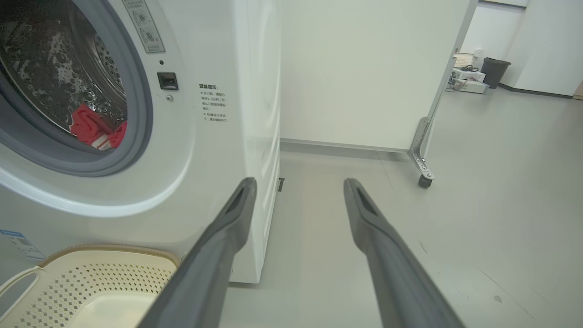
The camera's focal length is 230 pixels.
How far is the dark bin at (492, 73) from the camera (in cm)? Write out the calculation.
True span ≈ 21.2 cm
Endpoints: (481, 70), (502, 76)
Span in pixels = √((502 - 481)² + (76 - 70)²) = 22 px
Distance = focal length · true span / span in pixels = 230 · 21.2 / 22 = 221.6 cm
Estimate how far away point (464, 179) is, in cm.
88.8
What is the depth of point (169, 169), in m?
0.327
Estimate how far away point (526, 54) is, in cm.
206.6
